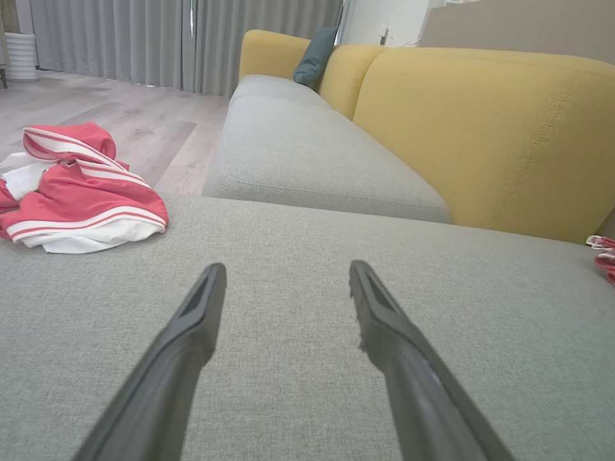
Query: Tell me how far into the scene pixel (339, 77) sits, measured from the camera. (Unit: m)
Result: about 1.923 m
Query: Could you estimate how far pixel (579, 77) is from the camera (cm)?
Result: about 59.7 cm
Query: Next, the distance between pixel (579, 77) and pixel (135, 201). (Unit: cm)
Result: about 78.4 cm
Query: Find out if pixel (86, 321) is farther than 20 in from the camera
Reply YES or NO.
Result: NO
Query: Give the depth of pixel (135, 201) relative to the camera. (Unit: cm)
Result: about 33.3 cm
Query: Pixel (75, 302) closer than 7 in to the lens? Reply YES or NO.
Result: NO
